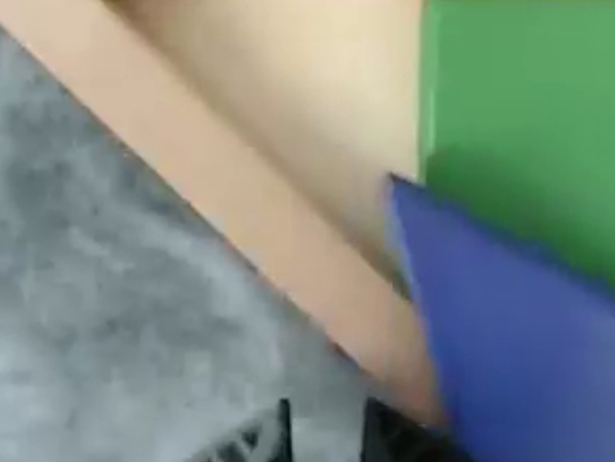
The z-distance from the camera to the spot at pixel x=460, y=139 is 10.2 cm.
Relative to the camera, the spot at pixel x=116, y=429 sits at a depth of 12.3 cm.
The spot at pixel x=175, y=190 lies at a distance from the spot at pixel x=324, y=366 of about 2.8 cm.
In camera coordinates, the spot at pixel x=542, y=301 has a depth of 9.9 cm.
The estimated depth of the spot at pixel x=238, y=32 from the camera is 10.6 cm.
distance from the spot at pixel x=116, y=429 to the spot at pixel x=542, y=301 is roughly 5.8 cm
The image puts the spot at pixel x=324, y=366 at a depth of 11.8 cm.
